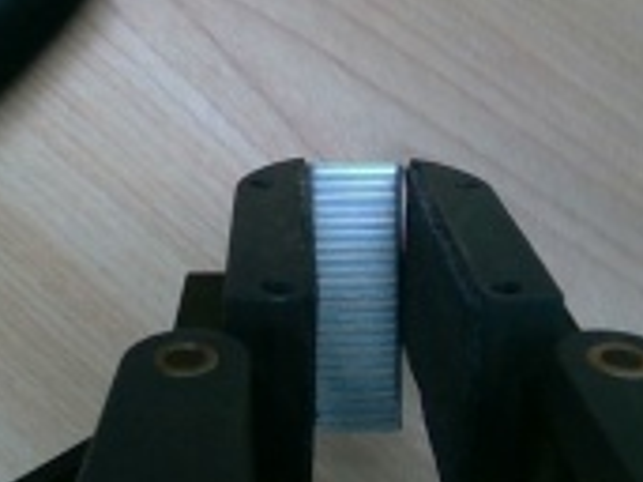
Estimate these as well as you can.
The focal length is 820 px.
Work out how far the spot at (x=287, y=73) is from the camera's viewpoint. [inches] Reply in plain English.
Maybe 5.3 in.
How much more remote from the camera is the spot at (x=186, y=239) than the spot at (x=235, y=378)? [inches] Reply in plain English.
The spot at (x=186, y=239) is 2.5 in farther back.
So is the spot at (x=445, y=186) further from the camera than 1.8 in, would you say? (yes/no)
yes
